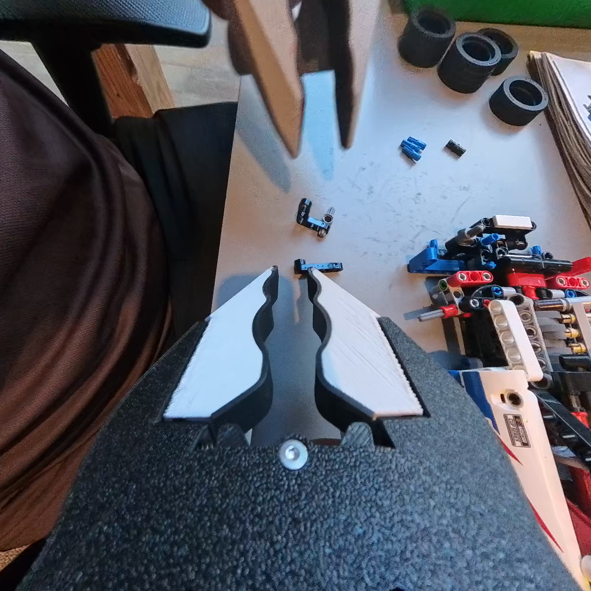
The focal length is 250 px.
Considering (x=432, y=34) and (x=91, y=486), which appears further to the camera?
(x=432, y=34)

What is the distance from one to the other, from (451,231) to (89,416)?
0.29 meters

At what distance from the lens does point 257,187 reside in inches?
7.04

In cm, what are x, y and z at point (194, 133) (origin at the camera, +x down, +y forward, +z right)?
(-18.5, 28.3, -11.6)

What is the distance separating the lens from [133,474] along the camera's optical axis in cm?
5.2

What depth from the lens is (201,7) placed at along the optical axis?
24.6cm

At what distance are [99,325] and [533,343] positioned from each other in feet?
0.81

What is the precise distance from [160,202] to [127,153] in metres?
0.09

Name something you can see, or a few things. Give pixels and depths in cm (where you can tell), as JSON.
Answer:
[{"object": "black pin", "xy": [456, 147], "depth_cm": 20.4}, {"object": "part-built lego car", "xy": [512, 287], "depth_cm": 14.7}, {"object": "instruction booklet", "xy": [569, 95], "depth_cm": 21.7}, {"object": "short black beam", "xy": [320, 266]}]

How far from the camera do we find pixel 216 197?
0.26 meters

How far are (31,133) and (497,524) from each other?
0.24m

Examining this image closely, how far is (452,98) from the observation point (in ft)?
0.74

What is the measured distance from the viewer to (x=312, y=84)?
0.698 feet

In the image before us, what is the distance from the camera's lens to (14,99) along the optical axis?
0.13m

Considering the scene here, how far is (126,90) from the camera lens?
26.75 inches

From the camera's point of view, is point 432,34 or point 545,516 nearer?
point 545,516

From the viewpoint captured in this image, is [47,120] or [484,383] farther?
[47,120]

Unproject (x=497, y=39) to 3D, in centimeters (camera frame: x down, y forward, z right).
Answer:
(-24.8, 24.1, 19.6)
